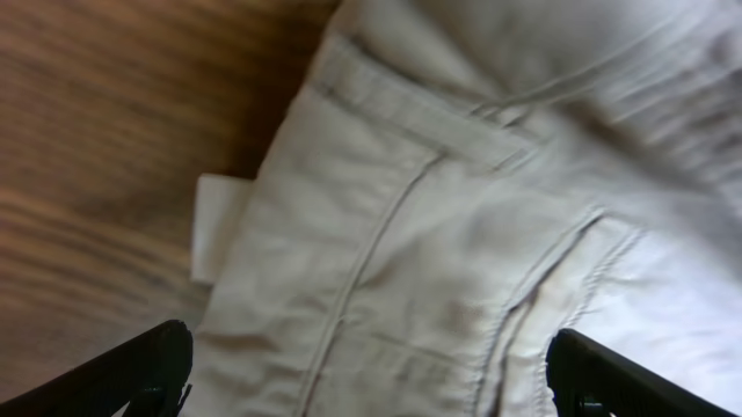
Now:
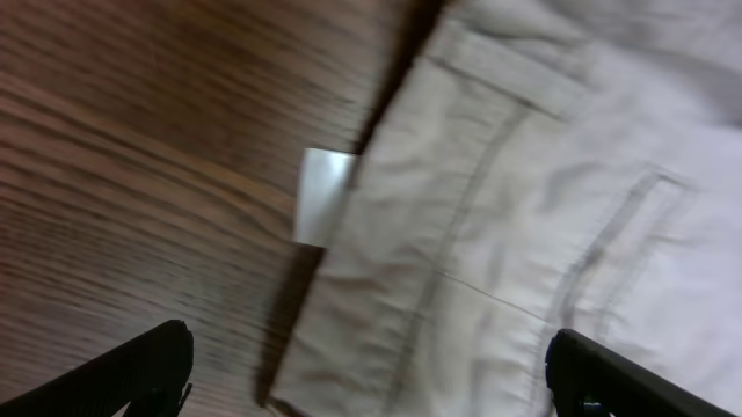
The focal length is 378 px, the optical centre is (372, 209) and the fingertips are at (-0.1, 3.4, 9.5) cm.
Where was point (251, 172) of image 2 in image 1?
[156, 231]
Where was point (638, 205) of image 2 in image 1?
[579, 243]
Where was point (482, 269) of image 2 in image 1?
[397, 318]
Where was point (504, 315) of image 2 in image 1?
[427, 367]
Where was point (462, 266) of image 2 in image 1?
[372, 316]
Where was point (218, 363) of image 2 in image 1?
out of view
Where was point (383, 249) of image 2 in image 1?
[274, 301]
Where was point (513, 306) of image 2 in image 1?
[436, 356]
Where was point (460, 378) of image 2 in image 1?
out of view
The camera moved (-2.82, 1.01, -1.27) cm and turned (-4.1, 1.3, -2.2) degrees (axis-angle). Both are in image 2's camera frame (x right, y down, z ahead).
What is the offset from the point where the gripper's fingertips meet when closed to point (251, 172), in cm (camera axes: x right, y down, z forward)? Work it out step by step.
In image 1: (156, 231)
Lens distortion: small
Corrected for the turn = (156, 231) rotated by (4.1, -1.3, 2.2) degrees = (144, 195)
Shift in x = 144 − 251 = -107 px
Pixels from centre = 144 − 372 = -228 px
Depth = (focal length × move right − pixels from centre × move ahead) / shift = (378 × (-2.82) − (-228) × (-1.27)) / (-107) = (-1065.96 − 289.56) / (-107) = -1355.52 / (-107) = 12.7 cm
Right of the camera = (x − centre x) × depth / focal length = (251 − 372) × 12.7 / 378 = -4.1 cm
Down from the camera = (y − centre y) × depth / focal length = (172 − 209) × 12.7 / 378 = -1.2 cm
From the fingertips = (right, down, depth) − fingertips = (-4.1, -1.2, 12.7) − (-0.1, 3.4, 9.5) = (-4.0, -4.6, 3.2) cm
Between the fingers? no
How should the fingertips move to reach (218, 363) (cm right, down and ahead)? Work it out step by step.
In image 1: out of view, so can't triangulate
Depth ≈ 15.4 cm
Right of the camera = (x − centre x) × depth / focal length = (218 − 372) × 15.4 / 378 = -6.3 cm
Down from the camera = (y − centre y) × depth / focal length = (363 − 209) × 15.4 / 378 = 6.3 cm
From the fingertips = (right, down, depth) − fingertips = (-6.3, 6.3, 15.4) − (-0.1, 3.4, 9.5) = (-6.2, 2.9, 5.9) cm
Between the fingers? no
